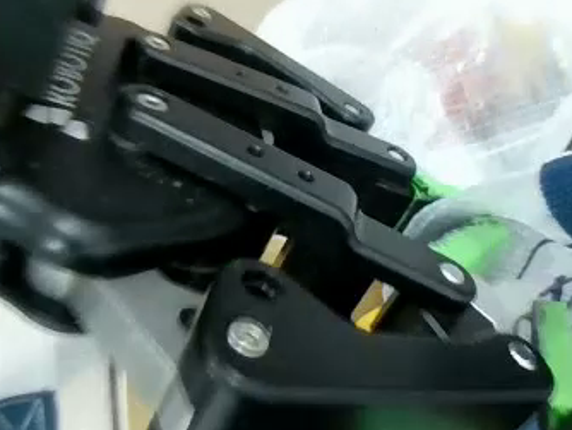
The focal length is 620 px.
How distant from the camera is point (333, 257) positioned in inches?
4.53

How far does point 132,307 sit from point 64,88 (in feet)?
0.14

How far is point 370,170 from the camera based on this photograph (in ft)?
0.47

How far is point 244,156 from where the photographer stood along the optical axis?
10.6 cm

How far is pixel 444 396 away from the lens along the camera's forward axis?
8.6cm

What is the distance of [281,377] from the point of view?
0.08m

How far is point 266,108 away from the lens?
0.13 metres

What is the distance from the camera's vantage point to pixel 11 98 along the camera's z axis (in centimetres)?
8.9

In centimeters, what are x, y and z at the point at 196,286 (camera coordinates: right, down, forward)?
(-1.5, 1.2, 10.1)

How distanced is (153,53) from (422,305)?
7.4 cm

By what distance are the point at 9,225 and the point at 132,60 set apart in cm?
4.8

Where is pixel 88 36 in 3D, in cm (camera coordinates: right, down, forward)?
(-4.0, -3.5, 11.9)

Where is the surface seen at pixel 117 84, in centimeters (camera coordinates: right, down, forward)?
(-3.2, -2.4, 11.3)

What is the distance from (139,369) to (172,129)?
1.54 inches

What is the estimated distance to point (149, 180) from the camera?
10.1 centimetres

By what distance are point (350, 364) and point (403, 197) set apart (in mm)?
72

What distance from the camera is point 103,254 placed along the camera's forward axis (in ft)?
0.29

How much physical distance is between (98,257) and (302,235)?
0.125 feet
